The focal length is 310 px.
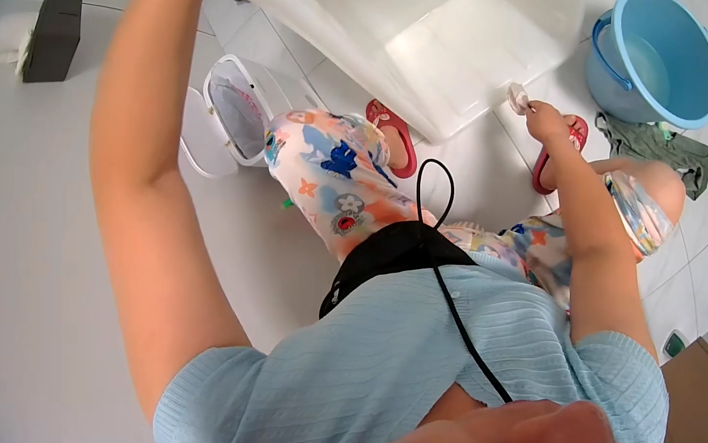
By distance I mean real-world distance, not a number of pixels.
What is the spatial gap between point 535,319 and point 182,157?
0.651 m

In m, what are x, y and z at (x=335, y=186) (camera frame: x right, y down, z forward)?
(-0.027, -0.051, 0.443)

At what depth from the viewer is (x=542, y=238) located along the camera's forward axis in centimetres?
42.4

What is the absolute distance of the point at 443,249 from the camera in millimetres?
405

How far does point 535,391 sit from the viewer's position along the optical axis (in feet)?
0.595

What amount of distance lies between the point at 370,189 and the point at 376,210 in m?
0.036

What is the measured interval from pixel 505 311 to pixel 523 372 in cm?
7.2

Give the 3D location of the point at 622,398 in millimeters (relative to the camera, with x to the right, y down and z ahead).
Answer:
(192, 134, 127)

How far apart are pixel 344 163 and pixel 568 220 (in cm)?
32.8

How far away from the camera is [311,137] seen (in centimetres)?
42.2

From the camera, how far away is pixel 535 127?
0.435m

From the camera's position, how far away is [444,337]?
264 millimetres

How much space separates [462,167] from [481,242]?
1.369ft

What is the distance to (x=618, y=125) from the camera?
0.554 metres

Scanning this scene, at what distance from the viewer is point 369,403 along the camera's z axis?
196 millimetres

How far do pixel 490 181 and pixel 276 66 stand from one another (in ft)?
2.384

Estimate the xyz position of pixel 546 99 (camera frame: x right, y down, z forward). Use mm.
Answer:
(513, -335, 655)

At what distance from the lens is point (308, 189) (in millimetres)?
442
